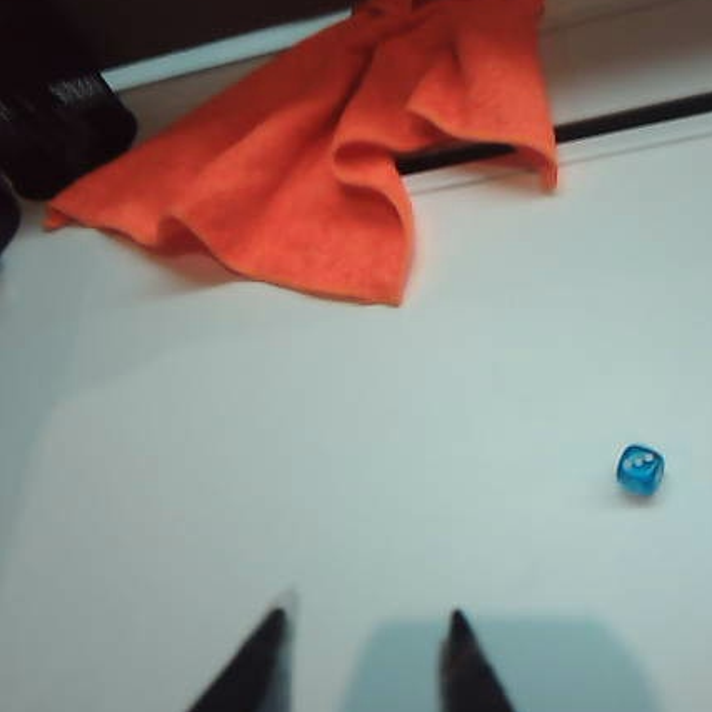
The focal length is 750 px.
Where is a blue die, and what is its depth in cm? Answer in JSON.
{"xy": [641, 469], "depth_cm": 23.0}
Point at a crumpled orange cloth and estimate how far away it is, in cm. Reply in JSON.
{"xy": [344, 154], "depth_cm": 35.2}
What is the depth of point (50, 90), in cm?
41.6
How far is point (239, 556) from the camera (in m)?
0.265
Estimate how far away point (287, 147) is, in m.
0.369
